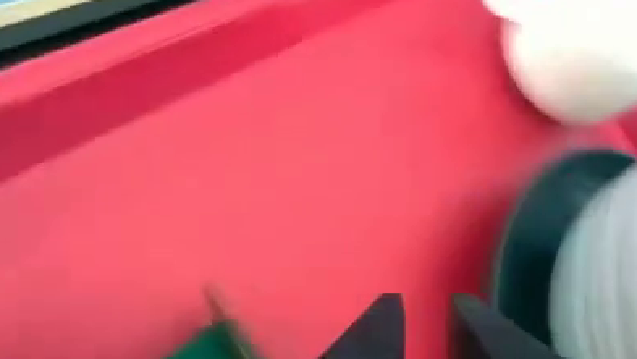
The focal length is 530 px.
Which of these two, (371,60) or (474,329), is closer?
(474,329)

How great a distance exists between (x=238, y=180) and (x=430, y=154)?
0.097 meters

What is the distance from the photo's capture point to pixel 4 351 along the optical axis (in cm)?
14.9

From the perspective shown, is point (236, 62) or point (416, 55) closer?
point (236, 62)

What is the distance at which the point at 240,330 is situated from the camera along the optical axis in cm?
17.7

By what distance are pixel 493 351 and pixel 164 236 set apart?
0.433 feet

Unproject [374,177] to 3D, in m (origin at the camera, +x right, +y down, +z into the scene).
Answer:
(0.025, -0.001, 0.227)

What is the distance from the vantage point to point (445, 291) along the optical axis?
223 mm

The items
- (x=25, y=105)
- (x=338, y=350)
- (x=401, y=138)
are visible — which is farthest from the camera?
(x=401, y=138)

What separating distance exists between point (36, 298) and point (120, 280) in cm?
2.3

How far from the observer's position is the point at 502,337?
0.077m

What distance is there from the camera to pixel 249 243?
19.2 centimetres

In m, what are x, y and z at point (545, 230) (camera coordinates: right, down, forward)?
(0.107, 0.024, 0.238)

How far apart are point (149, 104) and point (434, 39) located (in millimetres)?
152

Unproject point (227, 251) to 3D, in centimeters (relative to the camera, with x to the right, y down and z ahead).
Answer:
(-3.2, 2.6, 18.7)

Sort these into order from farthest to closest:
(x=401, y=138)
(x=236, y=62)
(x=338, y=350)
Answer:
(x=401, y=138) → (x=236, y=62) → (x=338, y=350)

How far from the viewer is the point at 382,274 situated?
0.212 metres

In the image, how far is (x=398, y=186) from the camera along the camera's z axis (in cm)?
23.1

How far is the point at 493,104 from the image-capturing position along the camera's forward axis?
278 mm

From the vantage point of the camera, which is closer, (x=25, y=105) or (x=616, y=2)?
(x=25, y=105)

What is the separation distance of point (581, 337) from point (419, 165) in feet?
0.331

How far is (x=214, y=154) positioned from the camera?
7.77 inches

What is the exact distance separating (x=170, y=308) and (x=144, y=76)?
7.7 cm
